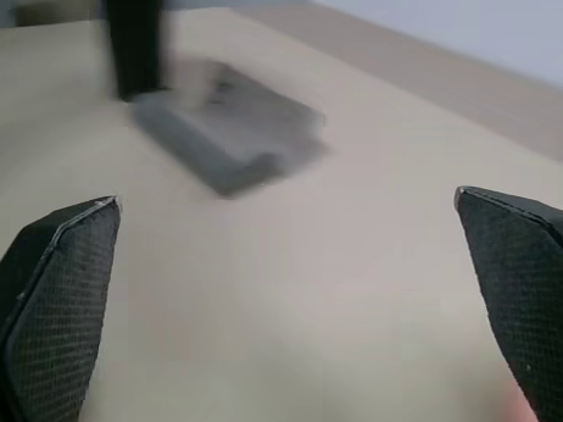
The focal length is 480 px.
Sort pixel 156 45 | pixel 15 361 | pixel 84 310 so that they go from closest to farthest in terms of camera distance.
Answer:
pixel 15 361 < pixel 84 310 < pixel 156 45

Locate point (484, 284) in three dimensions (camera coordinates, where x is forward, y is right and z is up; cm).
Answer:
(9.6, 3.8, -1.4)

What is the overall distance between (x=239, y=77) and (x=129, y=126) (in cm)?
11.7

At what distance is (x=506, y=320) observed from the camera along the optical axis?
0.287 feet

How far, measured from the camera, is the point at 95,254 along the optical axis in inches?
3.32

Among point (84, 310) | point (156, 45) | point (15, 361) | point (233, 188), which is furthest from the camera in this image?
point (156, 45)

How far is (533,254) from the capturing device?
7.9 cm

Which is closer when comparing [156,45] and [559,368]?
[559,368]

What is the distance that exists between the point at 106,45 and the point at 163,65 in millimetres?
59

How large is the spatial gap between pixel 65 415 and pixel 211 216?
276 millimetres

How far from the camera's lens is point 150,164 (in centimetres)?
39.1

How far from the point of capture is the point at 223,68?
0.487 meters

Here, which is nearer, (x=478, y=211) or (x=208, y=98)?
(x=478, y=211)

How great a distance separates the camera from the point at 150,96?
0.428 meters

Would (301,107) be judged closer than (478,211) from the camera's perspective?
No

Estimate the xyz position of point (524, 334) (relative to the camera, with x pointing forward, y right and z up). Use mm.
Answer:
(82, 39, -20)

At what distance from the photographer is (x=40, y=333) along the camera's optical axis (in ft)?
0.208

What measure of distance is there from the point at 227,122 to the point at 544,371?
0.413 metres

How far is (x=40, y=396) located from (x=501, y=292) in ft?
0.249

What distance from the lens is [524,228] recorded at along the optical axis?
3.21 inches

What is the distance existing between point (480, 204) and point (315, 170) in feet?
1.036

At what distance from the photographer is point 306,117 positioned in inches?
16.16

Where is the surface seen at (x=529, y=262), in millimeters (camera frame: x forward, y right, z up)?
(80, 39, -8)
